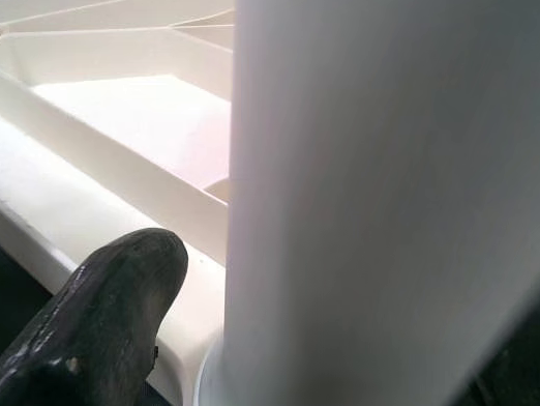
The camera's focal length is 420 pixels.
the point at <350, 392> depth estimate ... 2.4 inches.
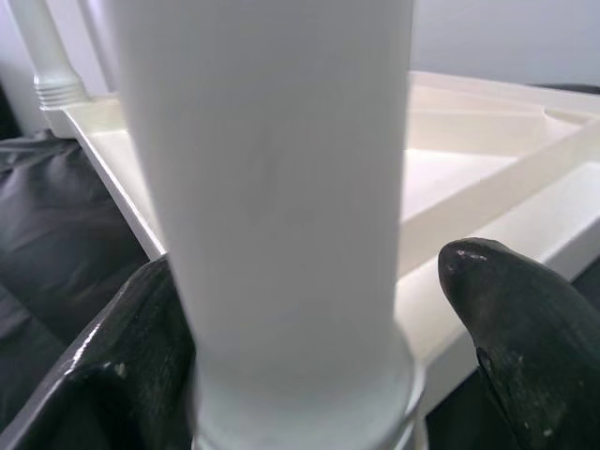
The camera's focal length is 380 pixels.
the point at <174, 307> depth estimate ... 2.6 inches.
